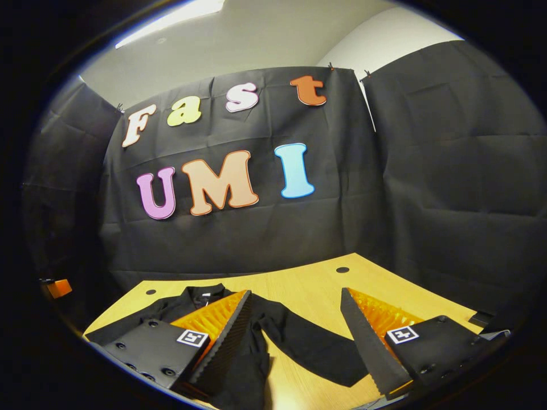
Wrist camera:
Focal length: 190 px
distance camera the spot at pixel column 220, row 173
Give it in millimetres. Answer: 889
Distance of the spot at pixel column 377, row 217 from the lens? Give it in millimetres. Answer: 862
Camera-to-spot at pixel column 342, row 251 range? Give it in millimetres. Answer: 849
